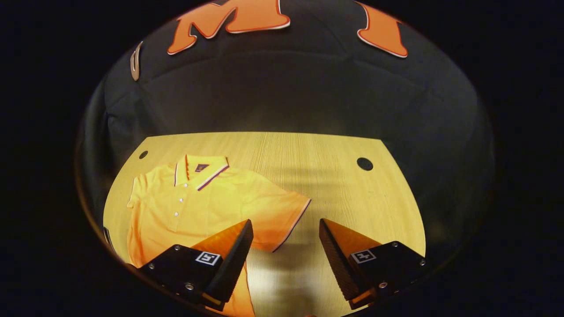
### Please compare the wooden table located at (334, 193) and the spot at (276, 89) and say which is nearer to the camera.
the wooden table located at (334, 193)

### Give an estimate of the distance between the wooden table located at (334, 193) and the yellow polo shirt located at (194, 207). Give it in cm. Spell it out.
thirty-one centimetres

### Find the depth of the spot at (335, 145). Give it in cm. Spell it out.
forty-one centimetres

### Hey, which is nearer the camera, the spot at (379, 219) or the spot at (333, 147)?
the spot at (379, 219)

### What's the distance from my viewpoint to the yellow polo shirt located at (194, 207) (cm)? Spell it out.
twenty-five centimetres

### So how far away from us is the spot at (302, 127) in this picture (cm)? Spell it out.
forty-four centimetres

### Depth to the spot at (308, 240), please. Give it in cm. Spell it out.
twenty-one centimetres

